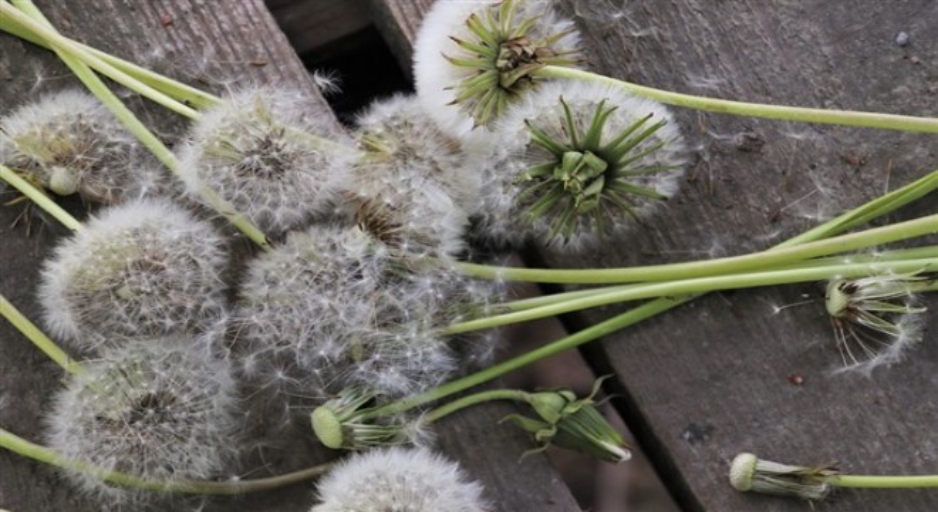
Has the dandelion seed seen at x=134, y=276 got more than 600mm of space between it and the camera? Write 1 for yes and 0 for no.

0

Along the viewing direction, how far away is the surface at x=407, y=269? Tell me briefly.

392mm or so.

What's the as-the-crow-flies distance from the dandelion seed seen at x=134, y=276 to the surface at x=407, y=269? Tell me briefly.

Just about 60mm.

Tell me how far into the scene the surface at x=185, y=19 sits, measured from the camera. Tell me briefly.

Close to 412mm.

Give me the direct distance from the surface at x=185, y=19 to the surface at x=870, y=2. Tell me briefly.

My estimate is 158mm.

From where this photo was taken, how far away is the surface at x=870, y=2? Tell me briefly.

The surface at x=870, y=2 sits about 407mm away.

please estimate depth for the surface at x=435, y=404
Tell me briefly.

Around 401mm.

